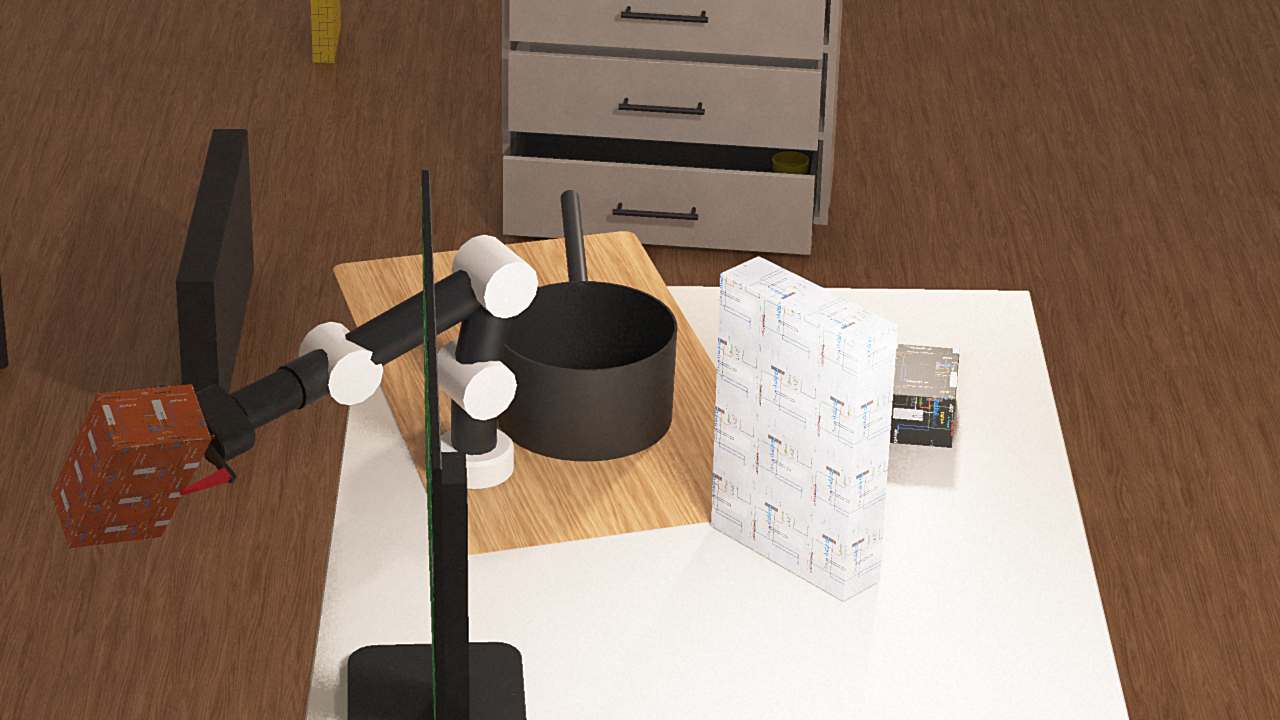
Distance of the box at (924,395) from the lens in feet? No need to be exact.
Approx. 11 feet.
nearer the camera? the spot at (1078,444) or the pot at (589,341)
The pot at (589,341).
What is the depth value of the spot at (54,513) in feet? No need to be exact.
Approx. 16 feet.
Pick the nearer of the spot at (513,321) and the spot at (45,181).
The spot at (513,321).
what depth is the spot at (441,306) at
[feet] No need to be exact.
Approx. 11 feet.
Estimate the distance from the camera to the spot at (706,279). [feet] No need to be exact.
Approx. 18 feet.
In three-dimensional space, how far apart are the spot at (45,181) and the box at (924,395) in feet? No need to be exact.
Approx. 9 feet.
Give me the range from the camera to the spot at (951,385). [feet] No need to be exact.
Approx. 11 feet.
